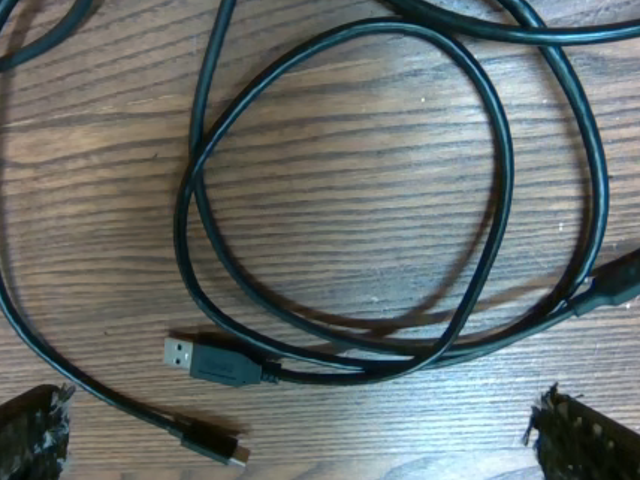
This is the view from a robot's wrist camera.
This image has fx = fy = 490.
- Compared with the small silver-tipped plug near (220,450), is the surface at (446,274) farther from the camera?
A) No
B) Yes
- A
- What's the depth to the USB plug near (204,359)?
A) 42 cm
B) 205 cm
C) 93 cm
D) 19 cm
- D
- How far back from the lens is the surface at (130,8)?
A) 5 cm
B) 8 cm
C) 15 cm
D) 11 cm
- C
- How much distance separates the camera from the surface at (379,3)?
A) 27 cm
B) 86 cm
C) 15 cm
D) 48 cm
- C
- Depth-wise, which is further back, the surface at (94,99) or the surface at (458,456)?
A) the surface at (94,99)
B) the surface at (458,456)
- B
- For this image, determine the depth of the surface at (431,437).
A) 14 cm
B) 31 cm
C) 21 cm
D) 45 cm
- C
